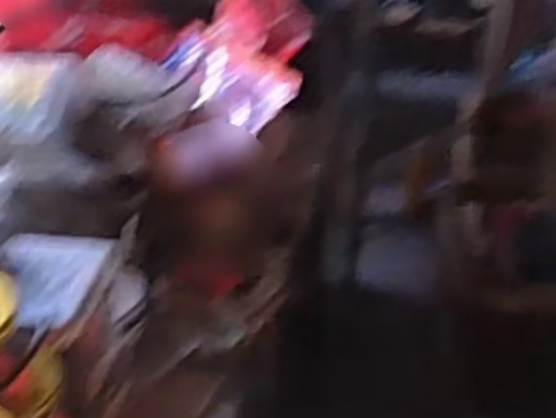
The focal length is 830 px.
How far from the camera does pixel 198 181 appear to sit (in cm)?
93.4

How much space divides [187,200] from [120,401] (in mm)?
258

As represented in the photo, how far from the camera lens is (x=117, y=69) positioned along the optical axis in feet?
3.437

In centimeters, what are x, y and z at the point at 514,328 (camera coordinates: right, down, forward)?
(45.3, 23.8, 167.9)

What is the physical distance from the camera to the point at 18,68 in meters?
0.976

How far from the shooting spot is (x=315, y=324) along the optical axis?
1508 mm

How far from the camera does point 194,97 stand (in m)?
1.032

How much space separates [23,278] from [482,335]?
1235mm

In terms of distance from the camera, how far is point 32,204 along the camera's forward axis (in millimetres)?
838

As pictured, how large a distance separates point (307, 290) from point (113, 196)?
667 mm

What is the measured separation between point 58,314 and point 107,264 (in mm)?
88

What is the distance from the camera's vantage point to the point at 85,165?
0.905 metres

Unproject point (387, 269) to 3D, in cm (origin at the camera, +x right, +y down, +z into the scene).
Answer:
(30.7, 18.1, 247.7)

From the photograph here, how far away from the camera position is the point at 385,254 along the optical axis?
2.478m

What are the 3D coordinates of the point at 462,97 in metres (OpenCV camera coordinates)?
(0.542, -0.326, 2.661)

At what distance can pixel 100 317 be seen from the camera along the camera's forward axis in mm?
700

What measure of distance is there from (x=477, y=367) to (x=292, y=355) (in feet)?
1.380
